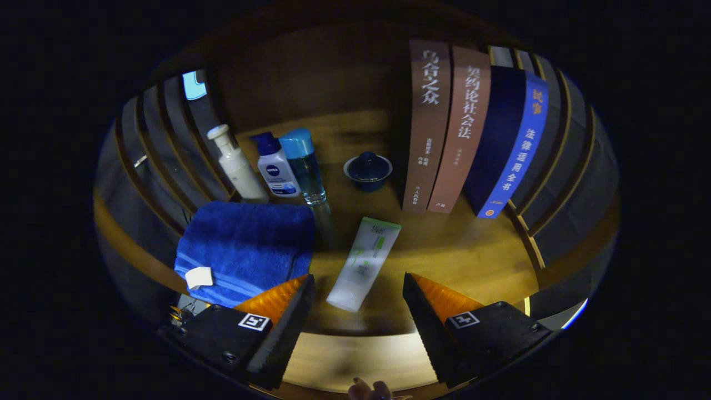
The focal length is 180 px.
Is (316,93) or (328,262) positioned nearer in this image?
(328,262)

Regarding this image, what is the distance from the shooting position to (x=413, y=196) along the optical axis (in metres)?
0.24

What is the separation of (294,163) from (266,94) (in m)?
0.19

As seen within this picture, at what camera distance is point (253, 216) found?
0.20m

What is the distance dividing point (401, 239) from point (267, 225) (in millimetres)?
171

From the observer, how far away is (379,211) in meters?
0.28

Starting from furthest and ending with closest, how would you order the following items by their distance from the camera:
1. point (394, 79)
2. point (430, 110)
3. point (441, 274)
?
point (394, 79) > point (441, 274) > point (430, 110)

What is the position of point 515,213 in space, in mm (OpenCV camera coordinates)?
(259, 11, 219)

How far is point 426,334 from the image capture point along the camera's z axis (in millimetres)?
74

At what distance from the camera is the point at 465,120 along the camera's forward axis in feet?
0.47

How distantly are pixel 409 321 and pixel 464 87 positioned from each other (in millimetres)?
283

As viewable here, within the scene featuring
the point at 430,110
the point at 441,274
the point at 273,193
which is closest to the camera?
the point at 430,110

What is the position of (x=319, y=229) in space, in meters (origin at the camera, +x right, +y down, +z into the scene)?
(-0.058, 0.037, 0.261)

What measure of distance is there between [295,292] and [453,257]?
0.643 feet

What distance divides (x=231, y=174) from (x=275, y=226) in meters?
0.14

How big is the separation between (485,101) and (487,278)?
9.41 inches

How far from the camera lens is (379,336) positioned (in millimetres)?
147

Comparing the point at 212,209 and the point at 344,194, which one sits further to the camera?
the point at 344,194

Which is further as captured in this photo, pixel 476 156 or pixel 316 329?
pixel 476 156

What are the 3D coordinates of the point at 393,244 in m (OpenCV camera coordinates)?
(0.045, 0.056, 0.233)

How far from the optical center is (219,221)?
0.19m

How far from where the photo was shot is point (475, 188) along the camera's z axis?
24.4 centimetres

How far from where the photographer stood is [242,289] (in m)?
0.14
